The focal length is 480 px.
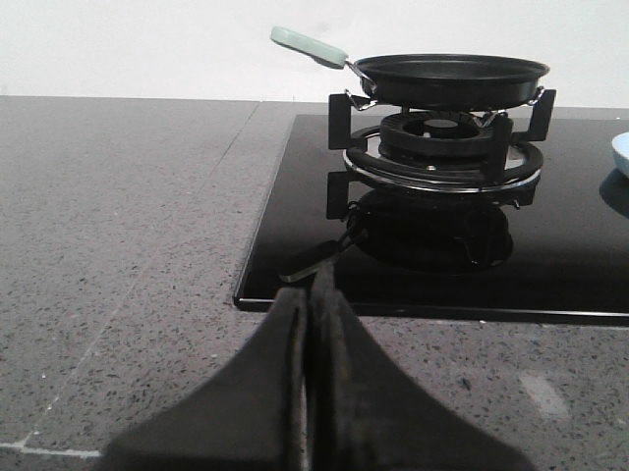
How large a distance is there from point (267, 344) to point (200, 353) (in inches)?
5.63

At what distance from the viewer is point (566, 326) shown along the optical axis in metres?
0.241

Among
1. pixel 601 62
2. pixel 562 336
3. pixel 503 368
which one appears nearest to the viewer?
pixel 503 368

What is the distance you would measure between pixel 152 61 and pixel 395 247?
53.8cm

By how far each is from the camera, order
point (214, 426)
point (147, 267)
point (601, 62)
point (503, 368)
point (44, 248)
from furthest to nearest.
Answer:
point (601, 62) → point (44, 248) → point (147, 267) → point (503, 368) → point (214, 426)

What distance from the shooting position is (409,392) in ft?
0.242

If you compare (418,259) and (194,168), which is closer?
(418,259)

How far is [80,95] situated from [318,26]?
0.365m

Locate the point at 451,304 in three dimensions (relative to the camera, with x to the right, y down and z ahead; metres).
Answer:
(0.071, 0.047, 0.250)

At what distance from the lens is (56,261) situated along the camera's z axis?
0.961 feet

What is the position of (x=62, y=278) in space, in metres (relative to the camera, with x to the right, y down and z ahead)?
(-0.144, 0.037, 0.276)

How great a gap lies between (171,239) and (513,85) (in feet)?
0.884

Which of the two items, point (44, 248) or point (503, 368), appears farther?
point (44, 248)

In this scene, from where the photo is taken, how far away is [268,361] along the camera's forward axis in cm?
8.2

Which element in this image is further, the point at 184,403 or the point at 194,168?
the point at 194,168

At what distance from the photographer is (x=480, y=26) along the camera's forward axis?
65.9cm

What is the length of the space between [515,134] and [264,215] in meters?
0.271

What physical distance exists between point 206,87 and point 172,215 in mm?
404

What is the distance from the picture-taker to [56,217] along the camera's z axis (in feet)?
1.143

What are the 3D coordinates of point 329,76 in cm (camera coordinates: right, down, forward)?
(2.1, -19.9, 69.6)

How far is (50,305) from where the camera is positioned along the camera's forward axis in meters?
0.253

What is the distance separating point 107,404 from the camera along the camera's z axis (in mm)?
193

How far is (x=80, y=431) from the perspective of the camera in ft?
0.598
